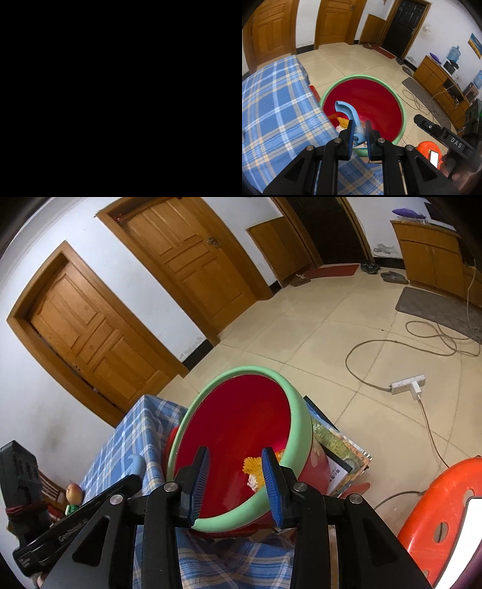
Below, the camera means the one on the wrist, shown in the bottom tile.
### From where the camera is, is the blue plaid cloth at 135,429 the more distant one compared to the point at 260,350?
no

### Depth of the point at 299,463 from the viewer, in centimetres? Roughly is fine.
16 centimetres

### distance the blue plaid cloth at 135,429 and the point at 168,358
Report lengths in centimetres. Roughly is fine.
146 centimetres

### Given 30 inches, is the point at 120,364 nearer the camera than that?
no

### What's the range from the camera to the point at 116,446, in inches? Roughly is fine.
16 inches

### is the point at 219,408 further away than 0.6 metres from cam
no

